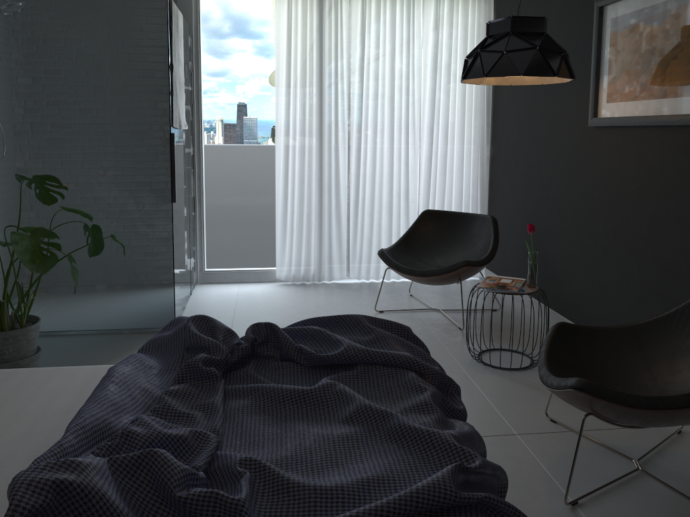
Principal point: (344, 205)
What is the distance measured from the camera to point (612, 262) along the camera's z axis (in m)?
3.34

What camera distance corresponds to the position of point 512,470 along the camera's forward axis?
229 cm

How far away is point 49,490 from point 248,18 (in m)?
4.35

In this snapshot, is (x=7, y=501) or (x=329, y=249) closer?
(x=7, y=501)

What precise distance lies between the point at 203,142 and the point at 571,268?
3.01 meters

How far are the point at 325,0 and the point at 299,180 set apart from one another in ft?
4.86

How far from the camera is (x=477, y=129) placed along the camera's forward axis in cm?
508

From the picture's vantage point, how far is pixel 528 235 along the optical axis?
4.41 m

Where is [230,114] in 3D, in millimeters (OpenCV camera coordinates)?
(-949, -754, 4948)

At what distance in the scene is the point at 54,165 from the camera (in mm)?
3626

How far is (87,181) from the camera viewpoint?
12.0ft

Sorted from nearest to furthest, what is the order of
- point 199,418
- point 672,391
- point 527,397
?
point 199,418, point 672,391, point 527,397

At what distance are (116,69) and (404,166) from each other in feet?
8.02

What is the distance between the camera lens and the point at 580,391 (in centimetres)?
200

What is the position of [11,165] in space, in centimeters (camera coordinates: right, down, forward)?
(-202, -24, 359)

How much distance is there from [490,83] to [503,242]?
5.90 feet

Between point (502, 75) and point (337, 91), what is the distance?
2.10 metres

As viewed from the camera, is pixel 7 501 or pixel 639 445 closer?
pixel 7 501

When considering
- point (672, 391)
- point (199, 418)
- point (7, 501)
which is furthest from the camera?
point (672, 391)

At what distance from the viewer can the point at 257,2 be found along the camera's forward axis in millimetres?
4863

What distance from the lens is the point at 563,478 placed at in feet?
7.35

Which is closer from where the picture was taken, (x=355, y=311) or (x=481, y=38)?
(x=355, y=311)

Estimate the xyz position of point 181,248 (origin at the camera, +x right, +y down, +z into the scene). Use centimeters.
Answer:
(-114, 30, 415)
